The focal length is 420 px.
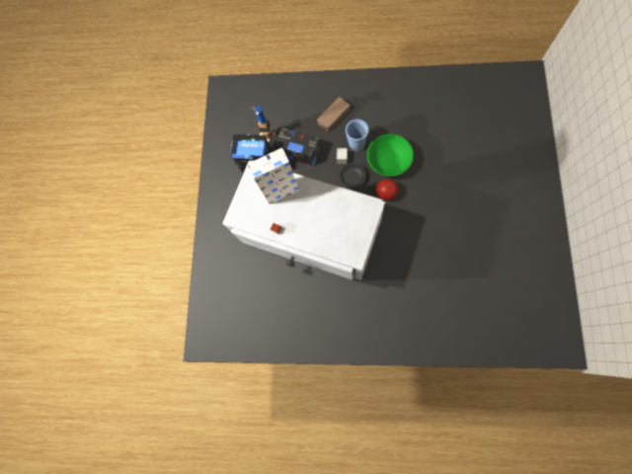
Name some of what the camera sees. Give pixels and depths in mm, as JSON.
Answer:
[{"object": "bowl", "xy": [353, 175], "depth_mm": 1317}, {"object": "box", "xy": [298, 146], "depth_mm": 1282}, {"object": "cup", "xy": [356, 132], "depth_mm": 1321}]

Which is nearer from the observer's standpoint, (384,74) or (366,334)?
(366,334)

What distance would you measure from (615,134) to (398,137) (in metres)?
0.546

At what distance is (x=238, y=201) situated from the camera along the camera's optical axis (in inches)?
45.67

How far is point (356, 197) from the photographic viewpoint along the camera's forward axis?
1132mm

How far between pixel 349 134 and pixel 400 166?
187 mm

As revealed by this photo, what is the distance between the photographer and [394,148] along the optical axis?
1320 millimetres

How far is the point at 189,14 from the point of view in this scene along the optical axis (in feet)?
8.059

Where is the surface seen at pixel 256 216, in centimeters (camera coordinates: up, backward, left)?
(5.5, -114.4, 16.2)

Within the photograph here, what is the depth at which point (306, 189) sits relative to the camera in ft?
3.776

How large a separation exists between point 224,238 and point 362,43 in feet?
5.068

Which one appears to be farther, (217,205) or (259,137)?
(217,205)

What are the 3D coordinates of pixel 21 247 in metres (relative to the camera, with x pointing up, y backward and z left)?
(-0.054, -2.177, 1.523)

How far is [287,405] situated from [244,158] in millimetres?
1169

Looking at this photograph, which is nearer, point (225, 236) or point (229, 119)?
point (225, 236)

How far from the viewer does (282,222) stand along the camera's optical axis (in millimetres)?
1133

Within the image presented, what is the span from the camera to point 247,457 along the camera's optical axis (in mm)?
1824

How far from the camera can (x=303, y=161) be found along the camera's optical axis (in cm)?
133.1
